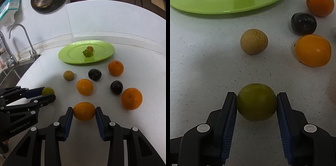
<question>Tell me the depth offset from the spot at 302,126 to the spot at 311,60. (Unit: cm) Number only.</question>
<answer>6.5</answer>
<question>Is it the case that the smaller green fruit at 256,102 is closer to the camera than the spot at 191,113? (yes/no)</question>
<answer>Yes.</answer>
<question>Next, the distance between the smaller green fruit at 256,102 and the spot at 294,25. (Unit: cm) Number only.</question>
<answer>10.8</answer>
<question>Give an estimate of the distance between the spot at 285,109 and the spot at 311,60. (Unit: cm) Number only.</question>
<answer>7.2</answer>
